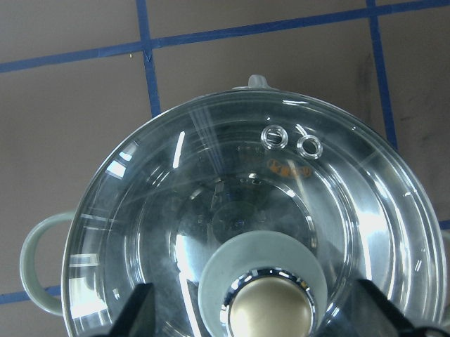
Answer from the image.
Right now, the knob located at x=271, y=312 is 0.8 in from the gripper tips.
